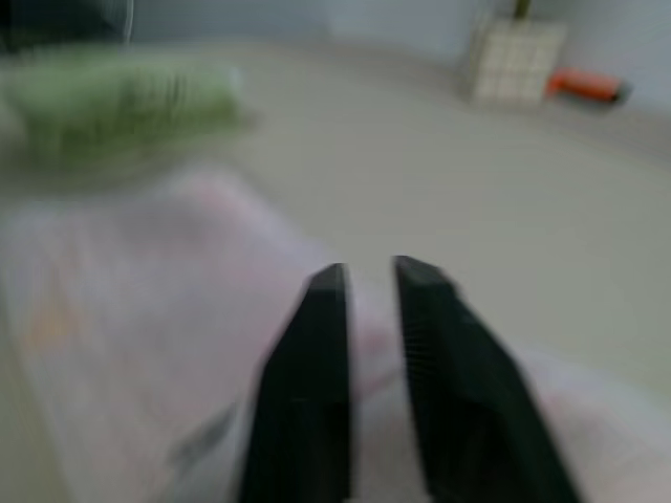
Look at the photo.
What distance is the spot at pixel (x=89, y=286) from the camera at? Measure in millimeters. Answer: About 189 millimeters.
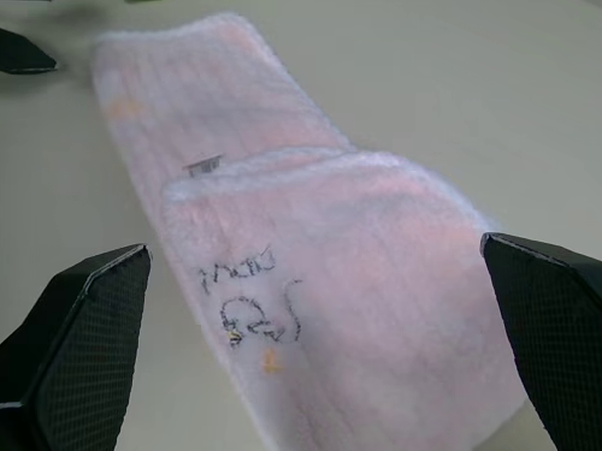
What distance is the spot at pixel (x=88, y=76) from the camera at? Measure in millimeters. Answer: About 327 millimeters.
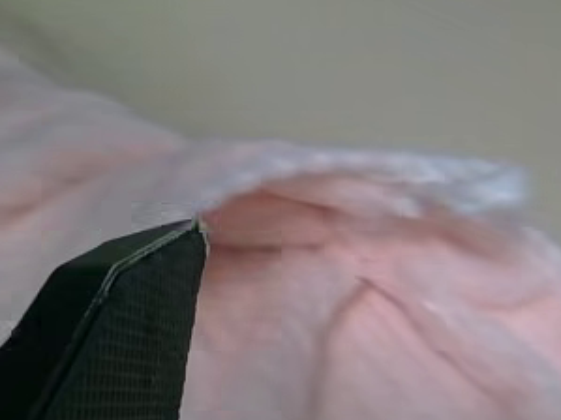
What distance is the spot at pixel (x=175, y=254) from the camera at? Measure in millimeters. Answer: About 96 millimeters.
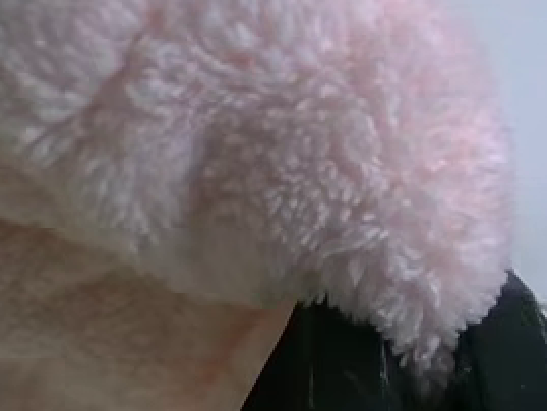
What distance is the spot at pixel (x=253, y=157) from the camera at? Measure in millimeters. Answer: About 72 millimeters.
